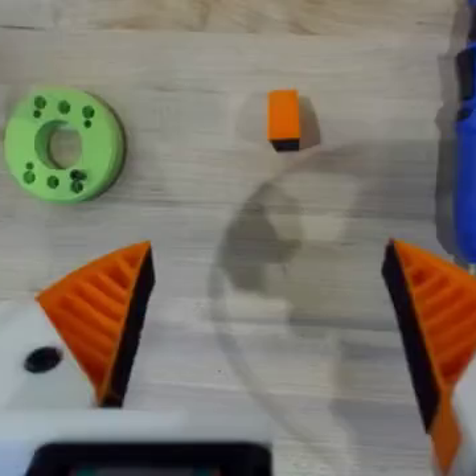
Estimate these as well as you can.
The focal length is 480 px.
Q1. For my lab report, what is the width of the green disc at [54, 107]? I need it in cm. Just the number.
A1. 9.2

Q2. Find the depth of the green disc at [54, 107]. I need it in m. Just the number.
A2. 0.366

